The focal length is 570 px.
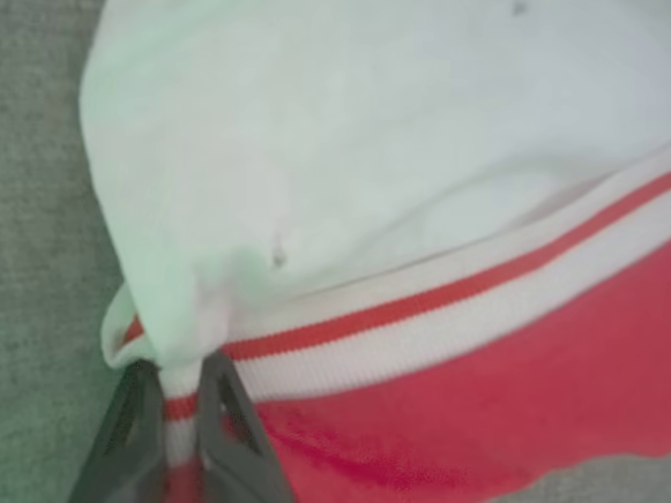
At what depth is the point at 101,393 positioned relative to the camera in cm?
8.8

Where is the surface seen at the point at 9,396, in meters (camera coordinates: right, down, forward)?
(-0.051, 0.023, 0.081)

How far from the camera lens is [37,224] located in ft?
0.263

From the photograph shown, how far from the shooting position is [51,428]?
85 mm

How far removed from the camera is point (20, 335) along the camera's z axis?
8.1 cm

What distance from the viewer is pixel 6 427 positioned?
0.081 m

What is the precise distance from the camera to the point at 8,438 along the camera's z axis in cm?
8.2

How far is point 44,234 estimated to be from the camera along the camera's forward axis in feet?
0.265

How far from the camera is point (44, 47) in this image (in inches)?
3.08

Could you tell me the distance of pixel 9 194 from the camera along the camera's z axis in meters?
0.078
